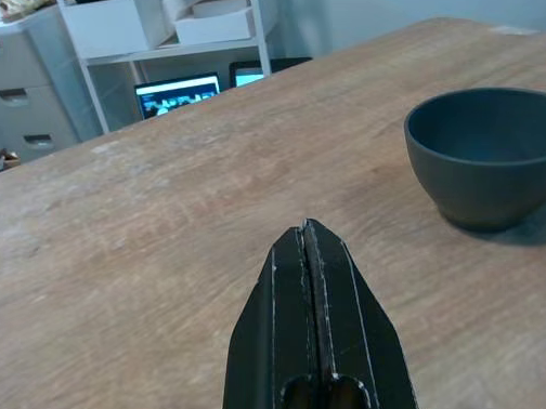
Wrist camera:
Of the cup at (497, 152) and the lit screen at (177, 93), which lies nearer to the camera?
The cup.

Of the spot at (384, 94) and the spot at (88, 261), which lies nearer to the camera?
The spot at (88, 261).

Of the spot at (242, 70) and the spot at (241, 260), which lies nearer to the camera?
The spot at (241, 260).

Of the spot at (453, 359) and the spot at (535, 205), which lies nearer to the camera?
The spot at (453, 359).

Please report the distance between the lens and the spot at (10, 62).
110.1 centimetres.

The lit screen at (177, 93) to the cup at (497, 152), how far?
119.9 centimetres.

